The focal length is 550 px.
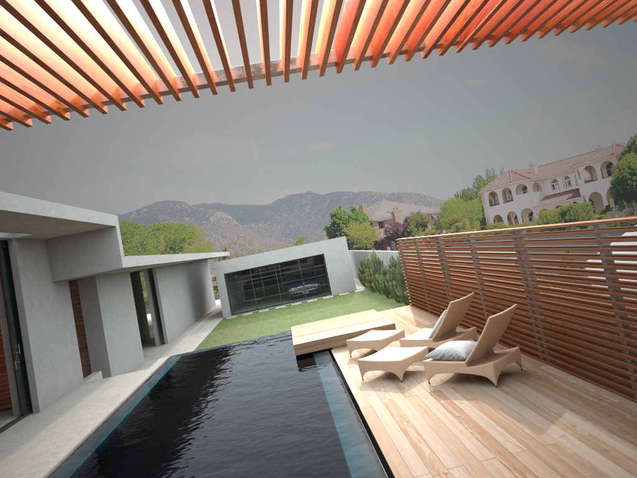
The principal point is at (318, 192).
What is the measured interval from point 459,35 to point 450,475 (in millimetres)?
3477

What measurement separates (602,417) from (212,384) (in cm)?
657

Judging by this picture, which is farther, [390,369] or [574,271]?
[390,369]

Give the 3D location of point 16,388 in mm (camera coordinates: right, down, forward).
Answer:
(-5595, 3626, 10184)

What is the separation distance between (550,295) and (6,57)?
6.26m

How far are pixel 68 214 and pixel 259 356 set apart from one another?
474 centimetres

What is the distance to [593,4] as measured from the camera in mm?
3128

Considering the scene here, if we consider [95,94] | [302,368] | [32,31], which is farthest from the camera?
[302,368]

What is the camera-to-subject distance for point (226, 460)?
5.82 metres

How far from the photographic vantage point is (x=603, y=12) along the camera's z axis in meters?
3.39

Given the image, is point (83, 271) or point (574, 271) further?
point (83, 271)

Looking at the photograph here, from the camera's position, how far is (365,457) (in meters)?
5.19

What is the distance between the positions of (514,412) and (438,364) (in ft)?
4.83

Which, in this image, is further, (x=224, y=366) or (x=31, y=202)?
(x=224, y=366)

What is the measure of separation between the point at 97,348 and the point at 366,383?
9.30 m

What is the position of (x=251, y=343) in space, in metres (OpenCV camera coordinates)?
(-1.60, 3.62, 13.19)

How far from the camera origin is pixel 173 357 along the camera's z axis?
532 inches

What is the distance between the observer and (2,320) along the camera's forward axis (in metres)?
10.3

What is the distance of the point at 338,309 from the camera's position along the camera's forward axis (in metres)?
21.4

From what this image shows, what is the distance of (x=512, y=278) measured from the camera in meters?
7.58

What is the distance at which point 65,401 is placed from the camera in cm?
1074

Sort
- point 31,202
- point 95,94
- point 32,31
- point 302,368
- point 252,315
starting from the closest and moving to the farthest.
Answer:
1. point 32,31
2. point 95,94
3. point 31,202
4. point 302,368
5. point 252,315

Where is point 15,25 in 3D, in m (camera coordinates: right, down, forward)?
(-1.21, -0.67, 2.19)
